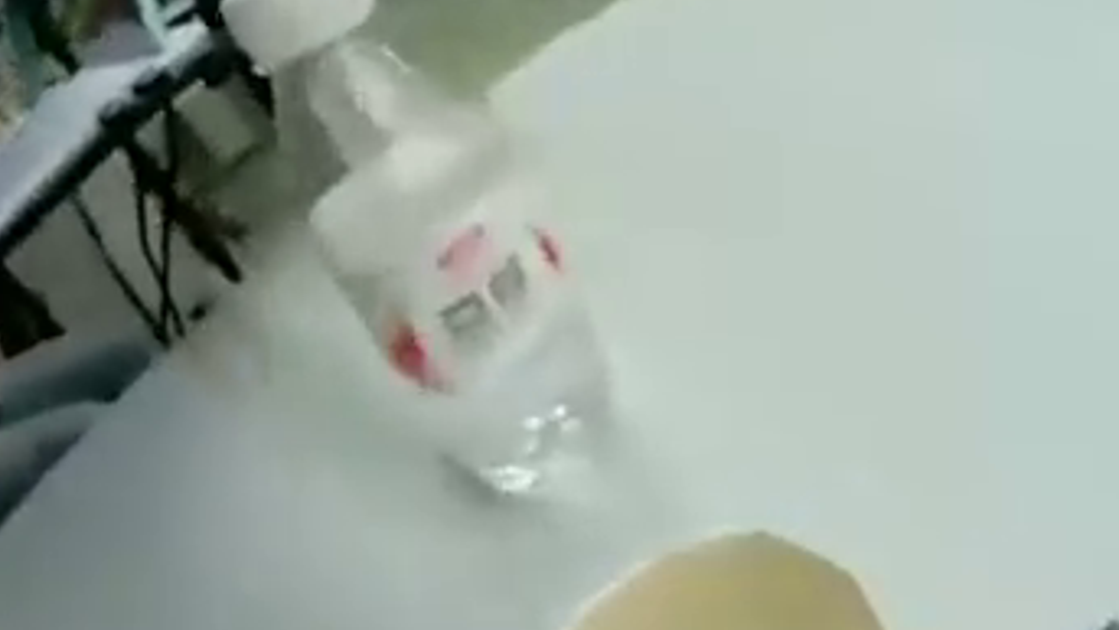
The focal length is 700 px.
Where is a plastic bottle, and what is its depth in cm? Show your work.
Pixel: (435, 233)
Endpoints: (326, 263), (519, 167)
Size in the image = sqrt((519 - 326)^2 + (263 - 167)^2) = 216 px
Physical size ≈ 5.2 cm
Depth = focal length * physical size / size in the image = 700 * 5.2 / 216 = 16.9 cm
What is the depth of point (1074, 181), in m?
0.227
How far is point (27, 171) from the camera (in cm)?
31.5
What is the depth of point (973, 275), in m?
0.222
